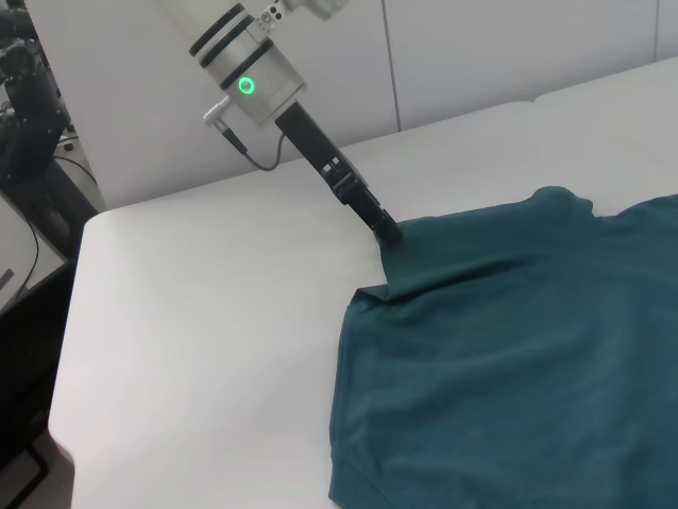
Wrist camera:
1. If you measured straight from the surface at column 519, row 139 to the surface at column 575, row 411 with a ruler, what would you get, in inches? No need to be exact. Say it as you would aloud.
Seventeen inches
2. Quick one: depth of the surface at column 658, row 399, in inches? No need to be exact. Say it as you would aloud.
Fifteen inches
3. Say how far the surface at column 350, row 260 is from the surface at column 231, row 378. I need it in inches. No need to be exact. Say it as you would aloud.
Seven inches
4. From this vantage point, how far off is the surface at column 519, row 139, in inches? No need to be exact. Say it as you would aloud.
Thirty inches
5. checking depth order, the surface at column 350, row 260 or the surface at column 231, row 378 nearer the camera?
The surface at column 231, row 378
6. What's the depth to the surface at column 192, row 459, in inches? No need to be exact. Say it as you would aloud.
Sixteen inches
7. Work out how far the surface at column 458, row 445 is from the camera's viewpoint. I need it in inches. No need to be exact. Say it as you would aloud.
Fifteen inches
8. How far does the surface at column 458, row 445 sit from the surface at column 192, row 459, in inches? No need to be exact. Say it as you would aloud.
Seven inches
